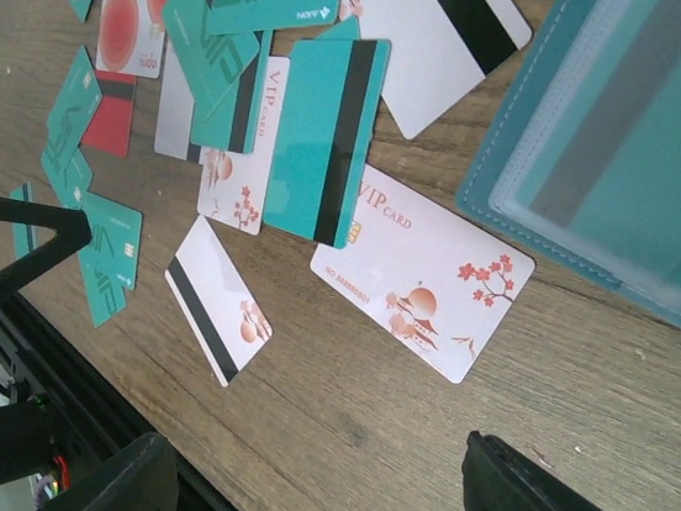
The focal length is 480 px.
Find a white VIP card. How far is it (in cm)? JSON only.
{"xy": [436, 280], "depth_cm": 18.3}
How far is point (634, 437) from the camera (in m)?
0.144
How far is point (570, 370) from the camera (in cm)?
15.4
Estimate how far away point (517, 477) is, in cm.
7.5
